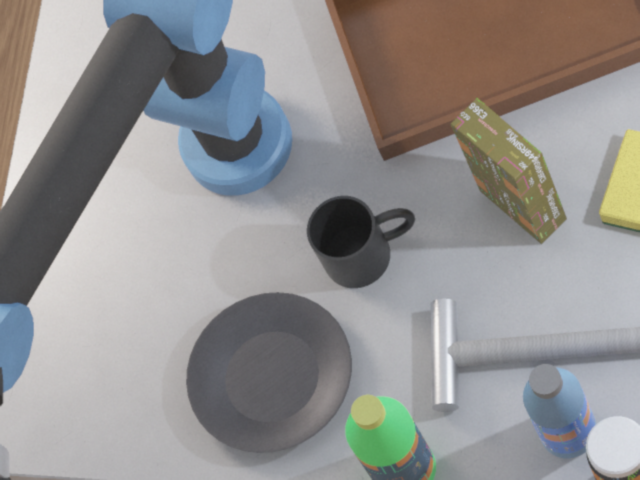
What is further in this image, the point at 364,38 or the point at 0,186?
the point at 0,186

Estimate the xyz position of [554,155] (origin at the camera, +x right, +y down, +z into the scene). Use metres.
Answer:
(0.238, -0.086, 2.954)

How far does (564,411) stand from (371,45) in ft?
1.697

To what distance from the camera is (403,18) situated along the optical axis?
305.2 cm

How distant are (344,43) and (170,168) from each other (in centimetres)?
22.5

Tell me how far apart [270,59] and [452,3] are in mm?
201

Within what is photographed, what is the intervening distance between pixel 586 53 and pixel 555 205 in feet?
0.638

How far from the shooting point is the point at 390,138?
9.741 feet

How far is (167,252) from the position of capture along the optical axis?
301.1 centimetres

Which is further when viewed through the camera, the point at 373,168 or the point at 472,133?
the point at 373,168

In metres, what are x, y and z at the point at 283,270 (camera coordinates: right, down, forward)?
(-0.037, 0.031, 2.973)

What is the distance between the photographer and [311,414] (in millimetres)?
2892

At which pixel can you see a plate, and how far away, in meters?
(269,372), 2.927 meters

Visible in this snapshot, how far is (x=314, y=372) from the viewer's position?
9.567 feet

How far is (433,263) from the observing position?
293.7 cm

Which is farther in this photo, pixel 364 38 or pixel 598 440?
pixel 364 38

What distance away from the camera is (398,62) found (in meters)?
3.033

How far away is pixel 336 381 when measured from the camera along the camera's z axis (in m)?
2.896
